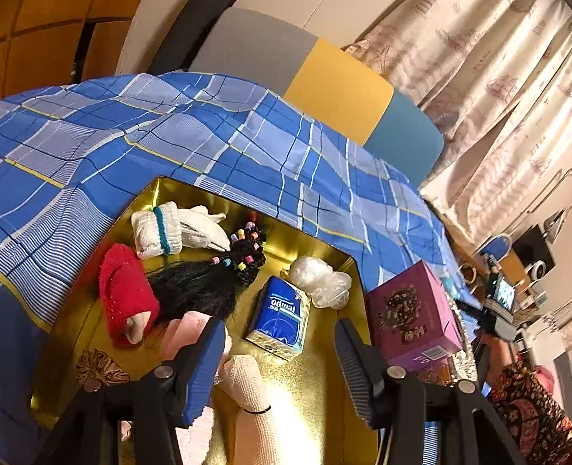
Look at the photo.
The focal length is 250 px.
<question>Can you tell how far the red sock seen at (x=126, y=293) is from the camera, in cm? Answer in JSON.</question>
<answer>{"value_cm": 16.5}</answer>
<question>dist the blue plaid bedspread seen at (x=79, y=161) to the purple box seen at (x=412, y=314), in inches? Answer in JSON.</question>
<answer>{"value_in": 17.9}</answer>
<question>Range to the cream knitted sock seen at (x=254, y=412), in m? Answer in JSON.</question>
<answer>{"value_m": 0.148}</answer>
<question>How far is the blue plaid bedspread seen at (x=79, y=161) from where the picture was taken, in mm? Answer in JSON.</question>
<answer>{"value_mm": 252}</answer>
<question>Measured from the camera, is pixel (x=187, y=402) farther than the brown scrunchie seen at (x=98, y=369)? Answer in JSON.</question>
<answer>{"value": false}</answer>
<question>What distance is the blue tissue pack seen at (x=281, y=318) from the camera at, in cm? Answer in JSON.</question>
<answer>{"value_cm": 23.3}</answer>
